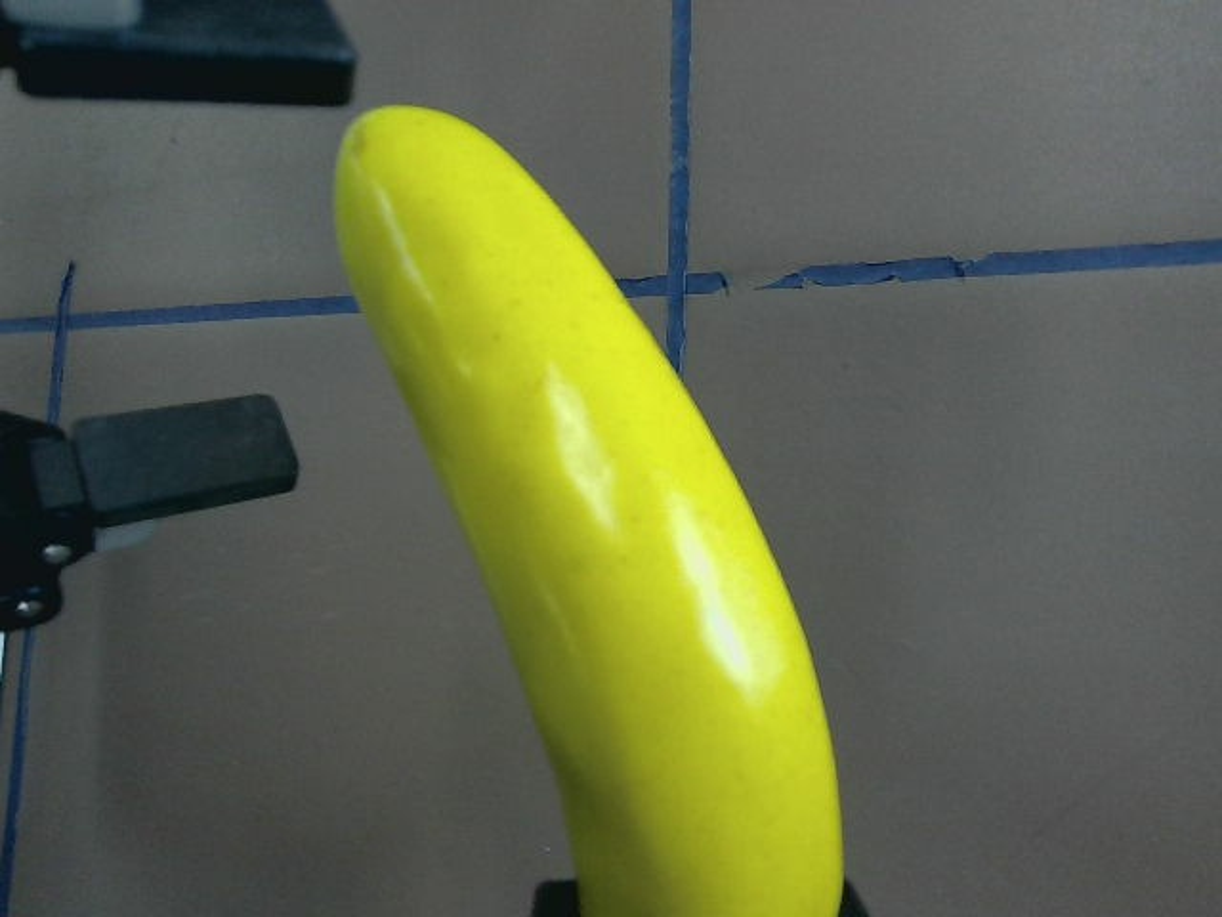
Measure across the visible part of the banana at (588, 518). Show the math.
Real span ≈ 3.7 cm
Opposite edges: (477, 559), (728, 467)
Span in pixels = √((728 - 477)² + (559 - 467)²) = 267 px
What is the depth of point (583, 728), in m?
0.114
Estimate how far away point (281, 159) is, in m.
0.512
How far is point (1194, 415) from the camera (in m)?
0.351
